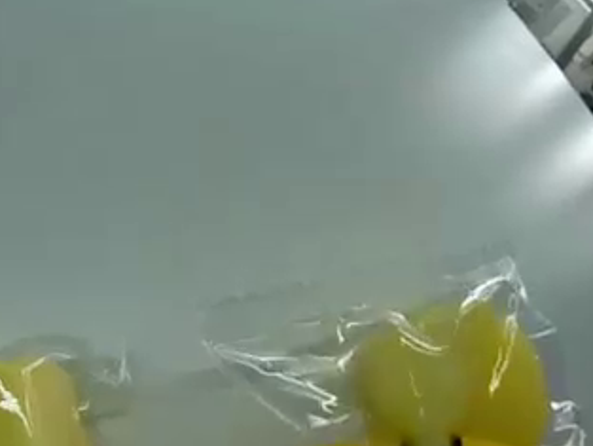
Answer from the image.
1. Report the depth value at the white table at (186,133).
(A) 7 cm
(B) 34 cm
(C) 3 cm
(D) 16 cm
(D)
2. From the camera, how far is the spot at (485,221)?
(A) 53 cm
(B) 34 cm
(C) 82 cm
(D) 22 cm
(D)
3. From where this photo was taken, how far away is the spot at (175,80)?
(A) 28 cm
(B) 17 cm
(B)
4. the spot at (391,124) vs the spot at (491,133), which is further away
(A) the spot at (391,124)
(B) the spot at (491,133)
(B)
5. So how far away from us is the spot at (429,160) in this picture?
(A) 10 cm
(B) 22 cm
(B)
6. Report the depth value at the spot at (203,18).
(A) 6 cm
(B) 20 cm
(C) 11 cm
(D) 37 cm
(B)
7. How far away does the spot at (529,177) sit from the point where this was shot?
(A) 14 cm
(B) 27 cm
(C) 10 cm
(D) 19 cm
(B)
